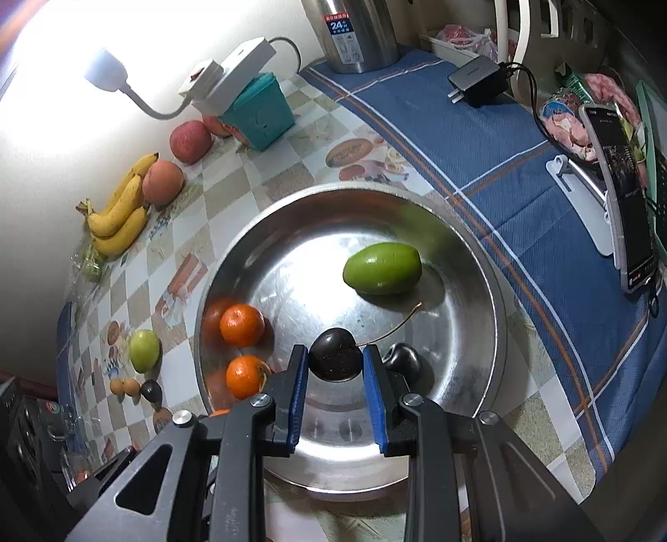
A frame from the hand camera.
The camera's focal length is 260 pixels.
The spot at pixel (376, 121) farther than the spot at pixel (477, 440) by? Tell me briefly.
About 0.192 m further away.
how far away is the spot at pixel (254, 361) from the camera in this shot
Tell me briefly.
Maybe 0.184 m.
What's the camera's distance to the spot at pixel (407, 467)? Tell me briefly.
Depth: 0.127 m.
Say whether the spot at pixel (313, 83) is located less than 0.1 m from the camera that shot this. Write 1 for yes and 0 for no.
0
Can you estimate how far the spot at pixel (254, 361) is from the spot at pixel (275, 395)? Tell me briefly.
Straight line: 0.107 m.
